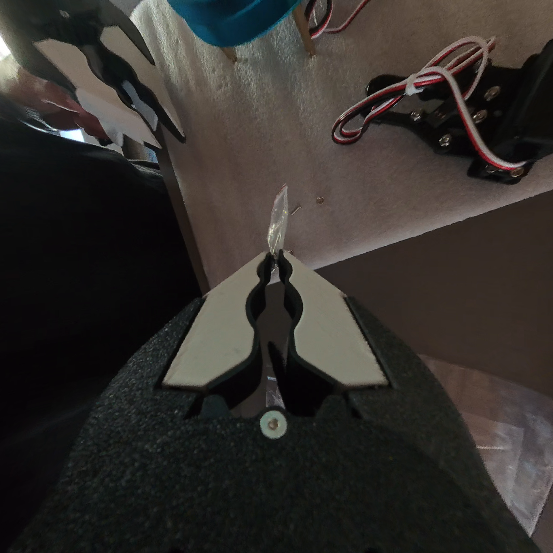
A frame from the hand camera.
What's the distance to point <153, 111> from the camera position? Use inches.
Close to 8.5 inches.
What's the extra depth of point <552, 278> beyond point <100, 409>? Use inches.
I'd say 2.8 inches.
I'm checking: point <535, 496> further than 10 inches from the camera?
no
